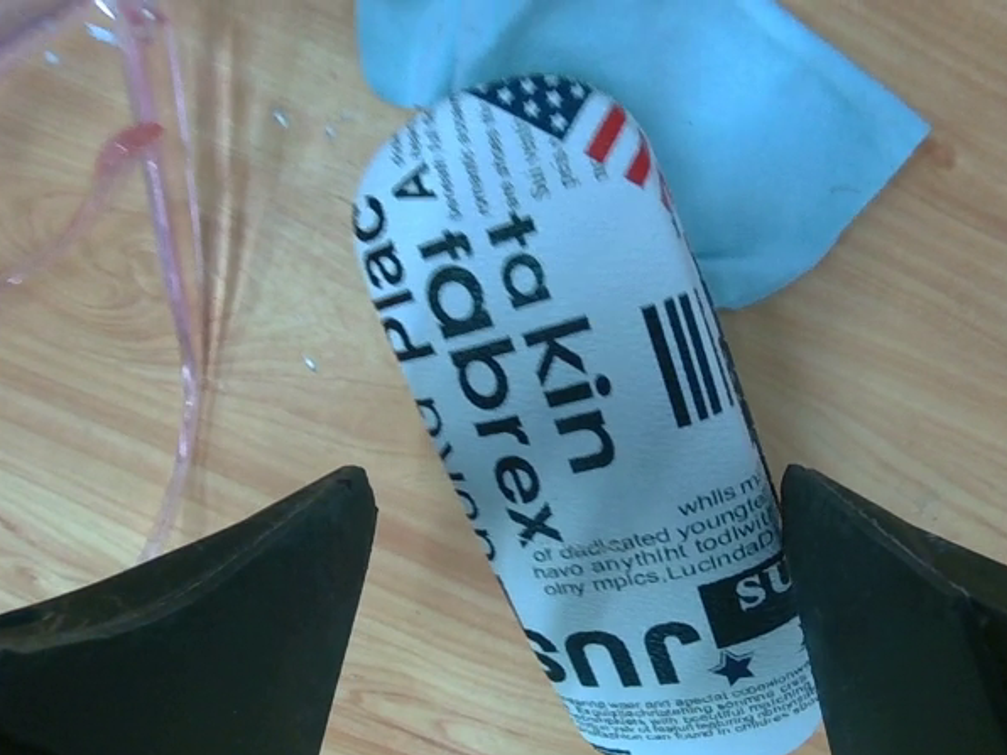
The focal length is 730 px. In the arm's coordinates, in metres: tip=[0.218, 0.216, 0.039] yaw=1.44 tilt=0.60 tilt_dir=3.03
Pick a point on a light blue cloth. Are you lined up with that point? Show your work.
Light blue cloth: at (779, 130)
Going straight down, the gripper lands at: (546, 488)
Gap right in the picture ≈ 0.047 m
Gap up in the picture ≈ 0.071 m
Picture right, in the arm's axes = (cos(yaw), sin(yaw)) = (cos(1.44), sin(1.44)) = (0.130, 0.991)
Picture up, in the arm's axes = (-sin(yaw), cos(yaw)) = (-0.991, 0.130)
Move = gap right × picture right + gap up × picture up = 0.047 × (0.130, 0.991) + 0.071 × (-0.991, 0.130) = (-0.064, 0.056) m
Goal = tip + move = (0.218, 0.216) + (-0.064, 0.056) = (0.154, 0.272) m
Length of the move = √((-0.064)² + 0.056²) = 0.085 m
Lined up (within 0.02 m)? 0.085 ≥ 0.02, so no
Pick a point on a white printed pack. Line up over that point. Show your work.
White printed pack: at (531, 269)
Going straight down, the gripper lands at: (546, 488)
Gap right in the picture ≈ -0.001 m
Gap up in the picture ≈ 0.046 m
Picture right, in the arm's axes = (cos(yaw), sin(yaw)) = (cos(1.44), sin(1.44)) = (0.130, 0.991)
Picture up, in the arm's axes = (-sin(yaw), cos(yaw)) = (-0.991, 0.130)
Move = gap right × picture right + gap up × picture up = -0.001 × (0.130, 0.991) + 0.046 × (-0.991, 0.130) = (-0.046, 0.005) m
Goal = tip + move = (0.218, 0.216) + (-0.046, 0.005) = (0.172, 0.221) m
Length of the move = √((-0.046)² + 0.005²) = 0.046 m
Lined up to begin with (within 0.02 m)? 0.046 ≥ 0.02, so no
